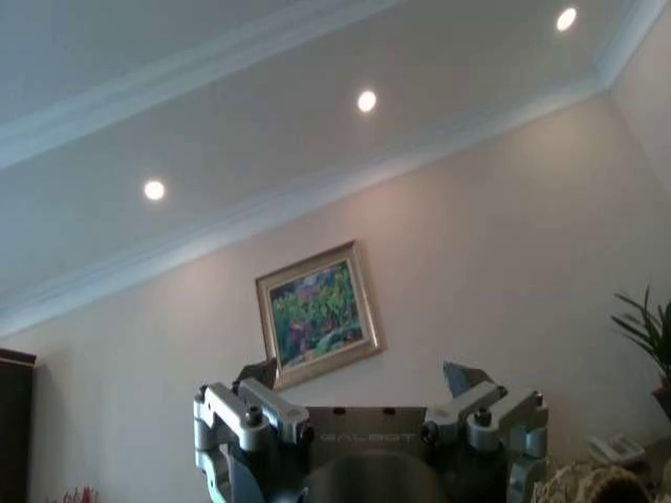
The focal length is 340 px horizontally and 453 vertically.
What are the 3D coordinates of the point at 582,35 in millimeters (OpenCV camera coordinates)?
(1732, -1197, 2417)

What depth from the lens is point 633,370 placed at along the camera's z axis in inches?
83.02

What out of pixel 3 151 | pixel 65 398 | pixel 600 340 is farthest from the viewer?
pixel 65 398

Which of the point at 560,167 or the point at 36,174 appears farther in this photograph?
the point at 560,167

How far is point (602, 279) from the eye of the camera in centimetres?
229.2

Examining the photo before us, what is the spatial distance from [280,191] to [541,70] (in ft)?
6.95

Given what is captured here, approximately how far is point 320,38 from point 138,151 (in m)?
1.22

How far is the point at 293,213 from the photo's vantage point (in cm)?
272.3

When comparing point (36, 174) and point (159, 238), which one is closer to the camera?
point (36, 174)

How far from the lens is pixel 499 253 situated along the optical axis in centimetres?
243.2

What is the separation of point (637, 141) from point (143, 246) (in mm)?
3856

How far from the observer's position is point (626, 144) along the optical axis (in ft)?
8.36

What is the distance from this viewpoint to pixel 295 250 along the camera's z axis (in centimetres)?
263.4

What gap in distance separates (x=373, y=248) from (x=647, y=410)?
1.83 metres

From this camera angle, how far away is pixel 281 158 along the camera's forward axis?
2.48m

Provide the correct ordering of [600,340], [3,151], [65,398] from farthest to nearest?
1. [65,398]
2. [600,340]
3. [3,151]

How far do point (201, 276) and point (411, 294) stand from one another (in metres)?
1.62

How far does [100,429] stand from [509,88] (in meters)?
3.58

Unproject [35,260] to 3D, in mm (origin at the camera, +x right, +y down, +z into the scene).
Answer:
(-2280, 11, 2522)

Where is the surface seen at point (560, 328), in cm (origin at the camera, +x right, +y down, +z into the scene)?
(145.4, 34.7, 223.5)

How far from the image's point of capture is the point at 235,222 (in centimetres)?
272.0

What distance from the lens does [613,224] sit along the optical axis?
2385 mm
